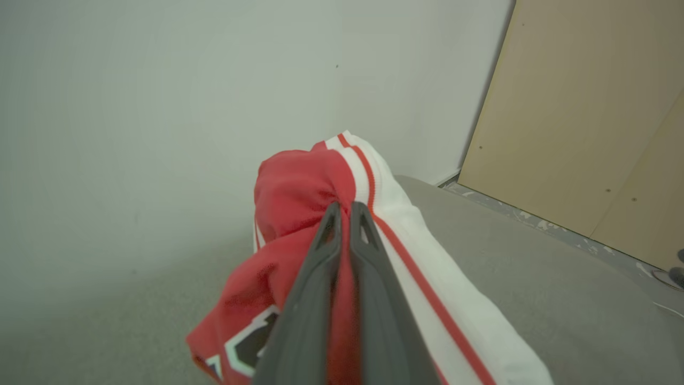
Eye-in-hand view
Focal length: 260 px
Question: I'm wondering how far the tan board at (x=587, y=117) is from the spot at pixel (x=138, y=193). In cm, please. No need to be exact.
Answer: 132 cm.

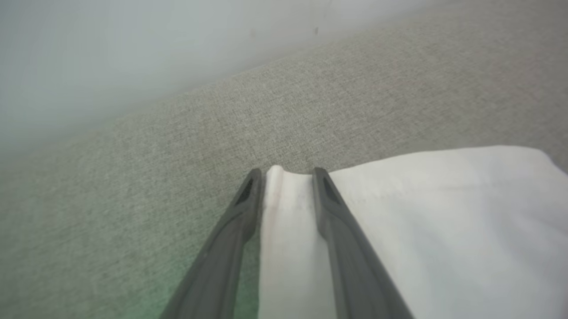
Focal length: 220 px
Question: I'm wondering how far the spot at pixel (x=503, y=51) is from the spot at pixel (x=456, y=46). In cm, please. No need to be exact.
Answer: 3 cm.

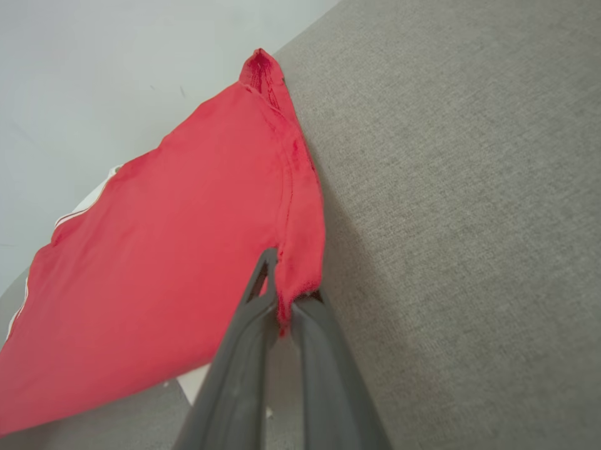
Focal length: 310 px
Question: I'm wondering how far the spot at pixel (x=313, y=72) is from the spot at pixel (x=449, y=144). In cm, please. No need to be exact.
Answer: 16 cm.

